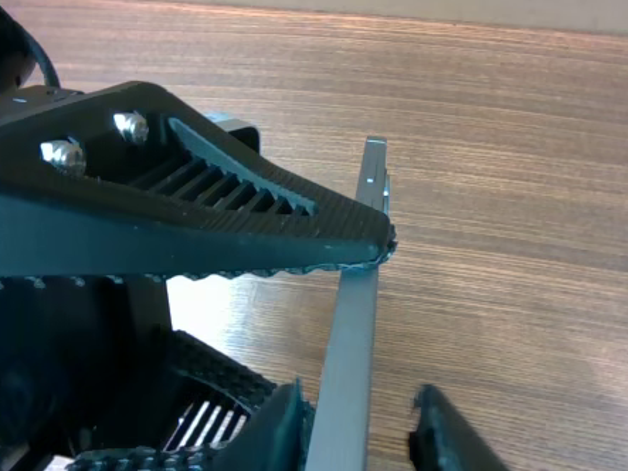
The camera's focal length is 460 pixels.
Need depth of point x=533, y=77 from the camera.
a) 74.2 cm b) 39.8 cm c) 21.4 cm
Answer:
b
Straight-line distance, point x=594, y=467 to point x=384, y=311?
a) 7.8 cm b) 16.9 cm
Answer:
b
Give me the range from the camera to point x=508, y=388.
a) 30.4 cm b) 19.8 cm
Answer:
a
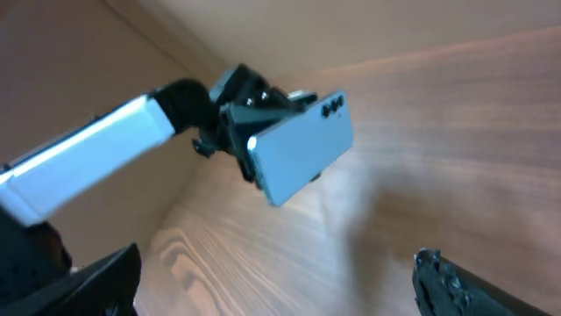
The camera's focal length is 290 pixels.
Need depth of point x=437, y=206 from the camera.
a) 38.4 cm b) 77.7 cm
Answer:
a
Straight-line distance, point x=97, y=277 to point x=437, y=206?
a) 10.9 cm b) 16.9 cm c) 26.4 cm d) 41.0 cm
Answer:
d
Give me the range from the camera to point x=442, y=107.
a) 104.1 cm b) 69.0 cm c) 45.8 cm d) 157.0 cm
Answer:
c
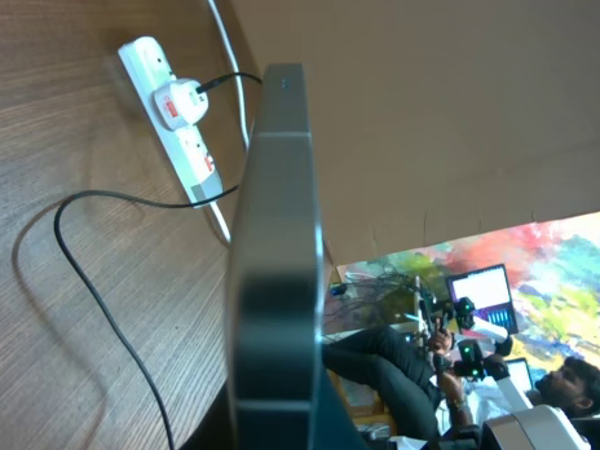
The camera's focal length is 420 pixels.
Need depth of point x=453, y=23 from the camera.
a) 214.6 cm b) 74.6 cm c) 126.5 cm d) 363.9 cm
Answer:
b
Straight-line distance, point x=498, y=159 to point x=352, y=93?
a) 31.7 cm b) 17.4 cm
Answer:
a
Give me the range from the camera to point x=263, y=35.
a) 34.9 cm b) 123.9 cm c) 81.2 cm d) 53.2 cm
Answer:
c
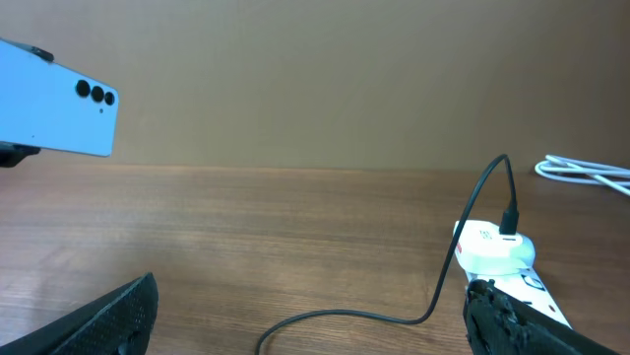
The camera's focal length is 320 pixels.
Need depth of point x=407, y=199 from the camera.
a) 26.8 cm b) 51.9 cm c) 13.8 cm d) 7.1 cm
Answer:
b
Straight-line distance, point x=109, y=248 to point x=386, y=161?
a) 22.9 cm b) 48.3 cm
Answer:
b
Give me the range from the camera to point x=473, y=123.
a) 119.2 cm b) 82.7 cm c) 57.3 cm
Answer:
c
